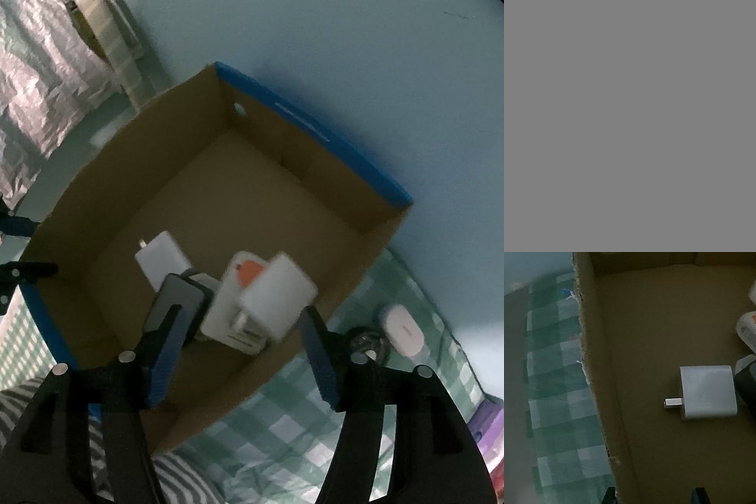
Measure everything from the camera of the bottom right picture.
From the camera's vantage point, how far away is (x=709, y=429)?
0.213 meters

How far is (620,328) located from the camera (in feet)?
0.823

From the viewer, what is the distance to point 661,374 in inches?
9.16

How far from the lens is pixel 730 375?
203 mm

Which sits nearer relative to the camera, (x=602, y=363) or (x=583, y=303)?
(x=583, y=303)

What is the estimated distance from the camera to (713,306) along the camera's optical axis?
0.840ft

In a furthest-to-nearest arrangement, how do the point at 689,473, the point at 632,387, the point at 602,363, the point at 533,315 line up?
the point at 533,315, the point at 632,387, the point at 689,473, the point at 602,363

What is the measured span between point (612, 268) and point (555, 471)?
0.241m

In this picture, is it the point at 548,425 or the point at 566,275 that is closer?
the point at 548,425

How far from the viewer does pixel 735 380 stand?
197 millimetres

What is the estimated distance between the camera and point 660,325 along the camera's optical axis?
0.820ft

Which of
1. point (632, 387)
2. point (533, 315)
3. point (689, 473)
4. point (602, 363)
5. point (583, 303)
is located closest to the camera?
point (583, 303)

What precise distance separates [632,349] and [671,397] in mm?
64

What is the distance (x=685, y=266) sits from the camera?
0.277 metres

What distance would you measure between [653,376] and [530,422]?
0.136 m

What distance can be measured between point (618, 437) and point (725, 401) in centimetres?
10.5

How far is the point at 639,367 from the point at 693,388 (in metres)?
0.062

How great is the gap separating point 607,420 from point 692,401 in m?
0.097

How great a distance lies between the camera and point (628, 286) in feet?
0.882

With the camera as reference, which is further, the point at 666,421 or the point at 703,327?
the point at 703,327

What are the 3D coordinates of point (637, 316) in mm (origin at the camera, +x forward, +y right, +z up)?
(255, 8, 70)

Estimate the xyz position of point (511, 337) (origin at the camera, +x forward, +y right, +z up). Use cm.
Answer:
(25.8, -14.6, 5.6)

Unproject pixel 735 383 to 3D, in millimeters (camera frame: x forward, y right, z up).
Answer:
(199, 96, -2)
